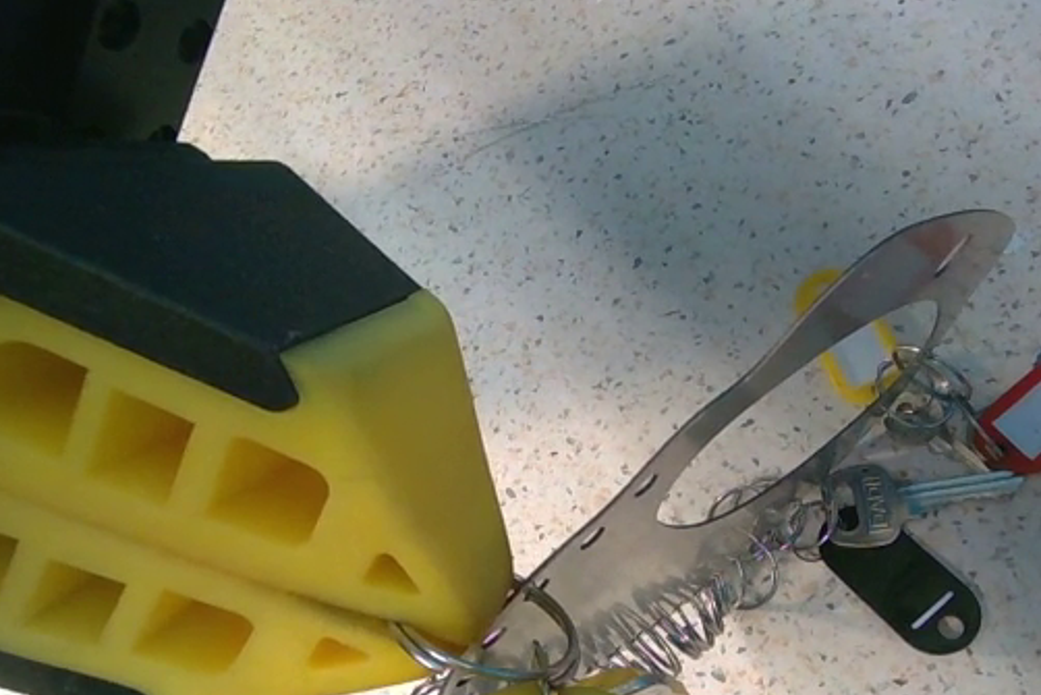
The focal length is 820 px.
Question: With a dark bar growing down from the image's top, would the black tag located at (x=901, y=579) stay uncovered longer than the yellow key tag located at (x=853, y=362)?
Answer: Yes.

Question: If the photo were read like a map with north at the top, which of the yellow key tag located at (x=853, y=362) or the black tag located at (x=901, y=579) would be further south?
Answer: The black tag.

